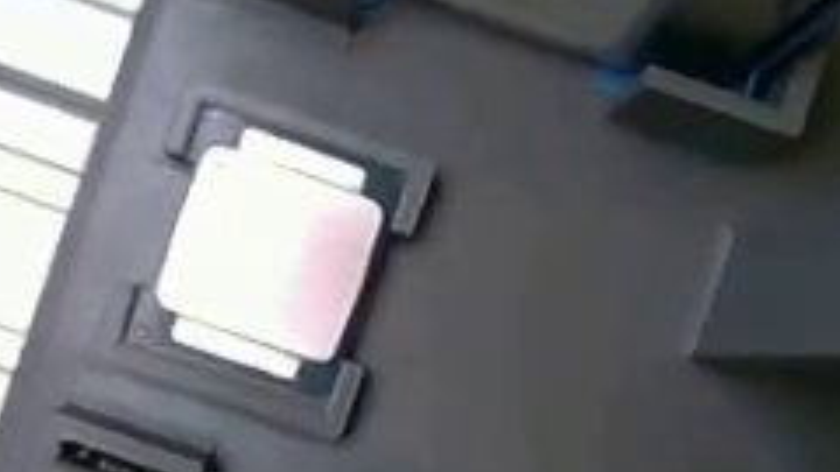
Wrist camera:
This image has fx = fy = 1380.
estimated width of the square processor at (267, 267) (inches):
1.7
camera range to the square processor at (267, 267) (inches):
11.7
